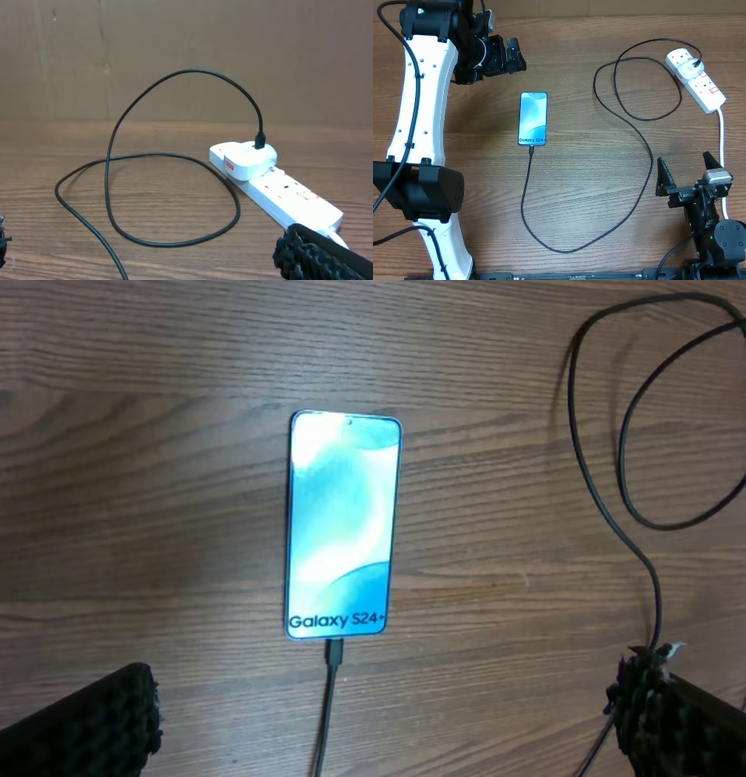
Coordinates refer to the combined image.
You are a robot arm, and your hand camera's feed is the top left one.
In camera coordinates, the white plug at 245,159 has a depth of 397mm.
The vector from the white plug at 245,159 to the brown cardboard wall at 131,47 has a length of 334mm.
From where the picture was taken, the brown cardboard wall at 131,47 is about 570mm away.
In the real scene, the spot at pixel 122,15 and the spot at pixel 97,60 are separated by 105mm, point to point.
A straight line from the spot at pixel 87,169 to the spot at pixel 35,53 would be 311mm long.
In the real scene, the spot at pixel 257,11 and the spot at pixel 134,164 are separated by 362mm, point to point.
